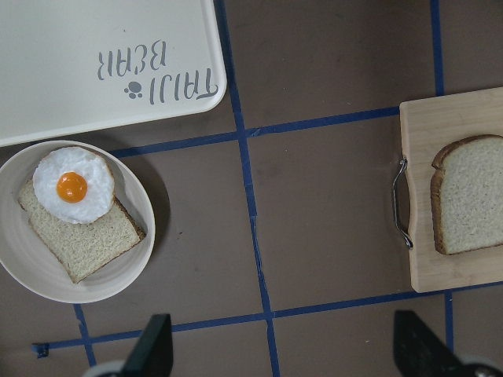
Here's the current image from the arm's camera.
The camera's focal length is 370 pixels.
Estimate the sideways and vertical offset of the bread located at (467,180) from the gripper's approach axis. 23.4 cm to the right and 3.8 cm up
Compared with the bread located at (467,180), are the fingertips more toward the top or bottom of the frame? bottom
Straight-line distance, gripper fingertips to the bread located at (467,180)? 35.8 cm
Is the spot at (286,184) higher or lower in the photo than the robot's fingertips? higher
